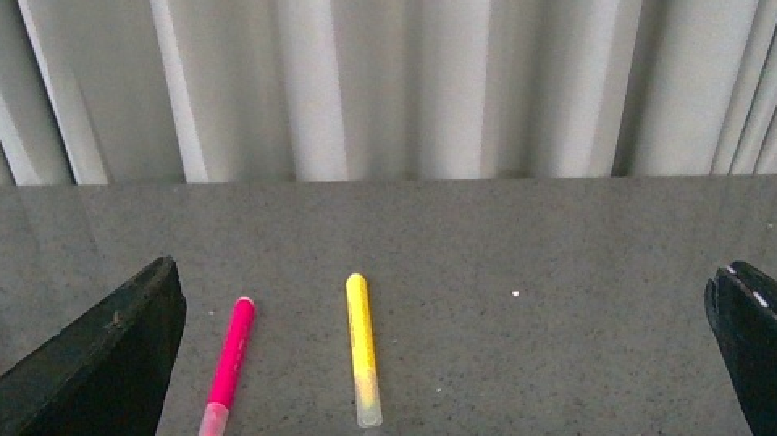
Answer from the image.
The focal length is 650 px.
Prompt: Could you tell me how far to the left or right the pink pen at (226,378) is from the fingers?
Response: About 4in to the left, I think.

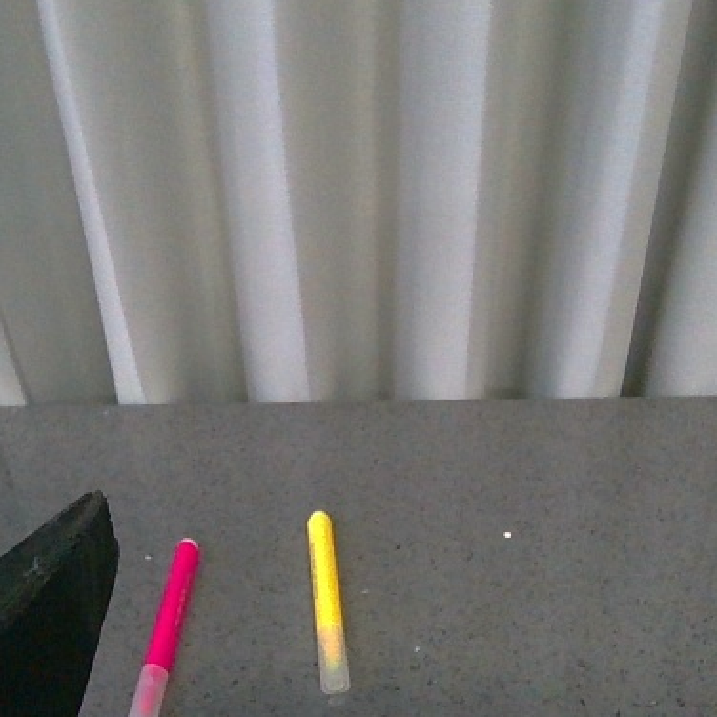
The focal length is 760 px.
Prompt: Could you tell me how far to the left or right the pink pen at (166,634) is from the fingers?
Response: About 4in to the left, I think.

